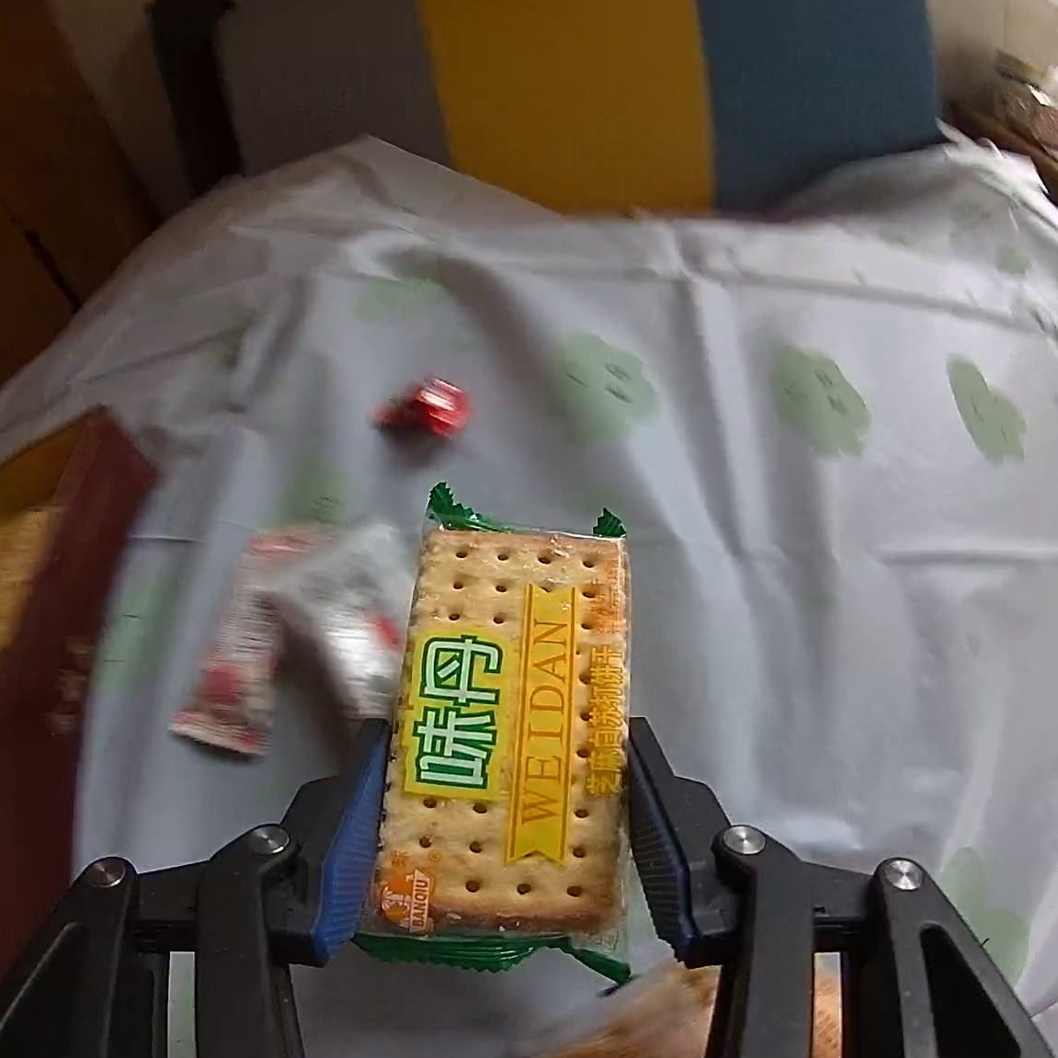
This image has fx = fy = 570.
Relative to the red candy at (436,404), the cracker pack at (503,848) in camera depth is closer.
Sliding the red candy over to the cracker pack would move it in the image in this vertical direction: down.
